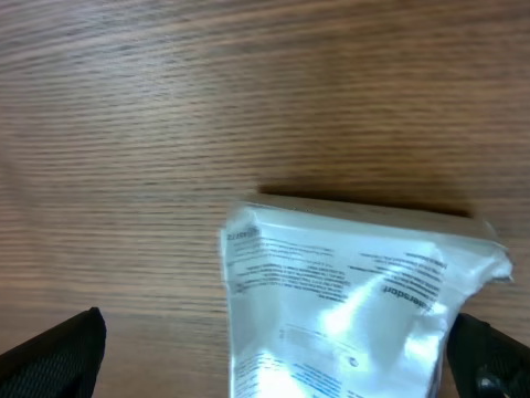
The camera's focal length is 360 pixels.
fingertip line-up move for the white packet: Right 2 cm, up 1 cm
